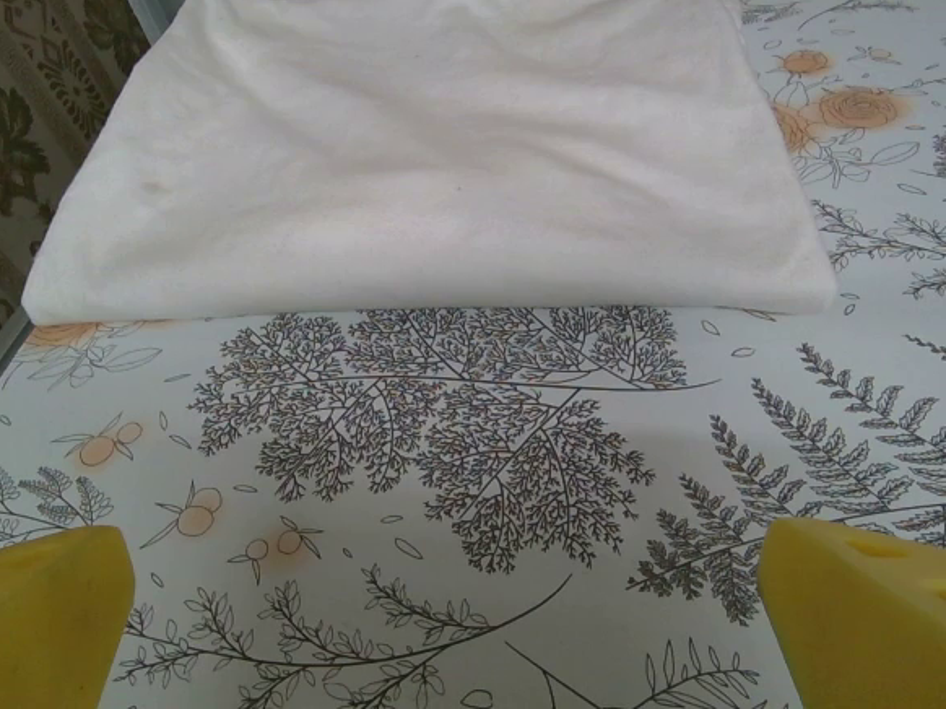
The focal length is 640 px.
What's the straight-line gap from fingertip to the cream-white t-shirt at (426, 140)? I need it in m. about 0.177m
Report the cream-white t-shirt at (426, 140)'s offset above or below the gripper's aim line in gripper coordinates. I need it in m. 0.028m up
